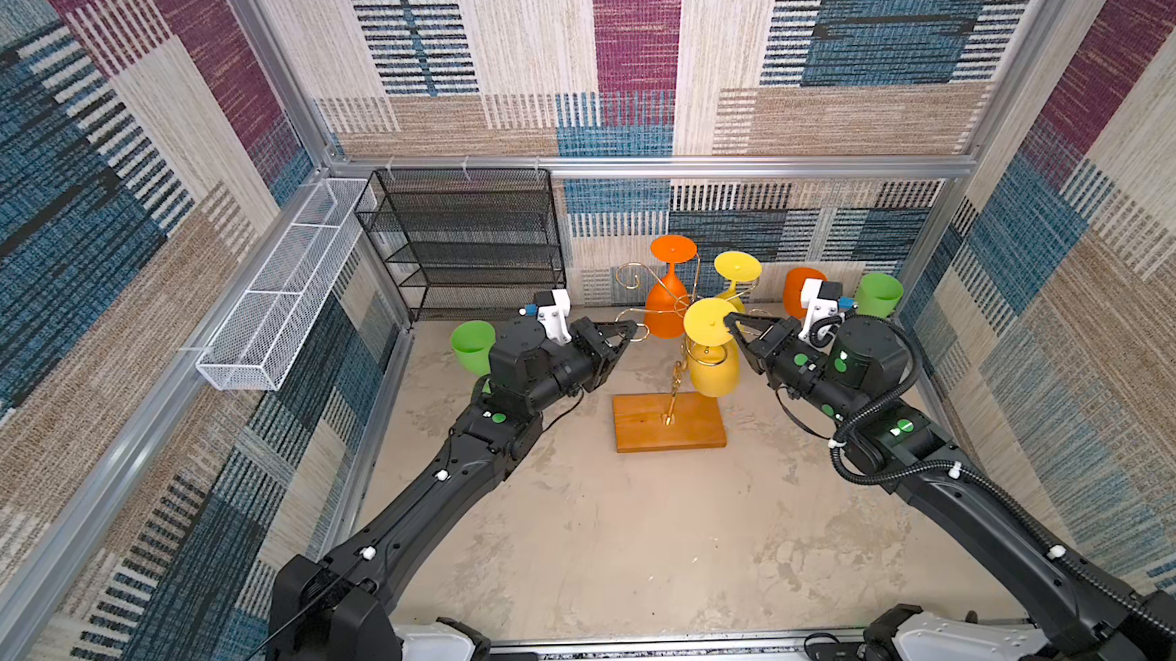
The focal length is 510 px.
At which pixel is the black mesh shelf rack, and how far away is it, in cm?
(451, 237), 111.5 cm
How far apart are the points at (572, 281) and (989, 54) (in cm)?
88.5
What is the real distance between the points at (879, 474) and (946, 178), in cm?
78.9
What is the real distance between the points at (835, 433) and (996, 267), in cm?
65.3
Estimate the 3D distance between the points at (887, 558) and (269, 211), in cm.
116.2
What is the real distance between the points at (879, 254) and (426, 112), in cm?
99.5
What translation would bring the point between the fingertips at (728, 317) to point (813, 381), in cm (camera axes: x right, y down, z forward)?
8.2, 8.4, -9.5
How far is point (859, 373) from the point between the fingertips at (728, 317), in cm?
21.2
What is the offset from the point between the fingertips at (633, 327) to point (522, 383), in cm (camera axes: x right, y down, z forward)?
-12.5, 7.4, -15.9
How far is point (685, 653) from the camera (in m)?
0.785
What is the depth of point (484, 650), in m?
0.666
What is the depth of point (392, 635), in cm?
43.3
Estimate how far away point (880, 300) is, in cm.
103.8
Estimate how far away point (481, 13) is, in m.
0.778
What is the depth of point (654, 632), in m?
0.797
